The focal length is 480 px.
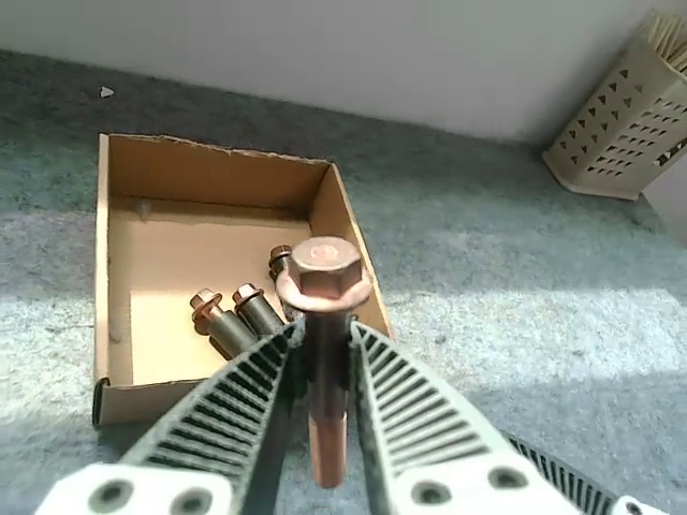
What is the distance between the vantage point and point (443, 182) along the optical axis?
0.496m

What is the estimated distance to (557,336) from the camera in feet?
1.355

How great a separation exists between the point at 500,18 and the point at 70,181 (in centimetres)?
38.4

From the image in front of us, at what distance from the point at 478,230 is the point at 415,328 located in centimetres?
15.3

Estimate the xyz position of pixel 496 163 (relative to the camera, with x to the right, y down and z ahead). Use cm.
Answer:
(17.7, -10.8, 56.0)

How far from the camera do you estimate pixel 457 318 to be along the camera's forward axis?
0.382m

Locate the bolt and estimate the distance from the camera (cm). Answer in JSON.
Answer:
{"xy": [324, 364], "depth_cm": 12.0}

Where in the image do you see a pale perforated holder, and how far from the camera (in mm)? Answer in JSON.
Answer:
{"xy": [623, 118], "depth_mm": 484}

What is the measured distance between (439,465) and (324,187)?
11.75 inches

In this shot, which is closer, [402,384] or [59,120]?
[402,384]

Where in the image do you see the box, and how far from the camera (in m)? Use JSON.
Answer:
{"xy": [216, 161], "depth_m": 0.330}

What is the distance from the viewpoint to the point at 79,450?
0.763 ft

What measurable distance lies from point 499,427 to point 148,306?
0.244 m

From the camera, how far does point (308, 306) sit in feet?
0.354

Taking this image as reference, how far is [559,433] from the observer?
348 millimetres

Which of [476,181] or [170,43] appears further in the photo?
[476,181]

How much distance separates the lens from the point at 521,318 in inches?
16.14

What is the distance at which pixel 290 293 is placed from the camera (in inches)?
4.36

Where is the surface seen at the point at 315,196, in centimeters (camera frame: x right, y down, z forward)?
(-2.2, -4.6, 37.4)

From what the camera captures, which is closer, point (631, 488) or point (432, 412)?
point (432, 412)
